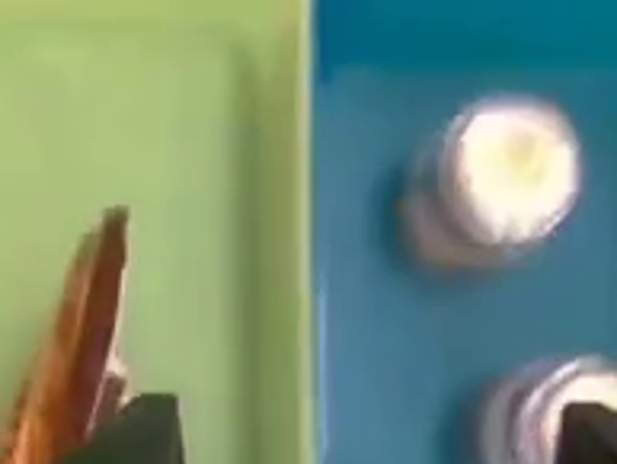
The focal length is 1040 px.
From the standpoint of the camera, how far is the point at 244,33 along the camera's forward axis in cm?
31.2

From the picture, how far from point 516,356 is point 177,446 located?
22.5 cm

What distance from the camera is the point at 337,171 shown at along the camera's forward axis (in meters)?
0.31

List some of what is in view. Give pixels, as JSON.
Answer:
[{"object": "orange-brown packet", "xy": [71, 350]}]

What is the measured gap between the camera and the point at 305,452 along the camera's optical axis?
0.813 ft

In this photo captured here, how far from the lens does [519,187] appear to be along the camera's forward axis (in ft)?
0.85

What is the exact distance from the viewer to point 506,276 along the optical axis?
0.31m

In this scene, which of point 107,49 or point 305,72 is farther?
point 107,49

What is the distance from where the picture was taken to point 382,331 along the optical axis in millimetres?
304

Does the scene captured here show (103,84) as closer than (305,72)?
No

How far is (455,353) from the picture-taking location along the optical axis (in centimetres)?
30.6

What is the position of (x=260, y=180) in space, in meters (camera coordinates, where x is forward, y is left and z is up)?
(0.306, 0.014, 0.015)

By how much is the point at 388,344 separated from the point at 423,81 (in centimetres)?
8.1

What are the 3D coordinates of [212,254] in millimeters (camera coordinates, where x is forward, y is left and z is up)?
(300, 28, -7)

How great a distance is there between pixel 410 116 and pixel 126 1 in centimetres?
9.1

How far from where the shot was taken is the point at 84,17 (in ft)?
1.00

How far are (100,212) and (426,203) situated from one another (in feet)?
0.30
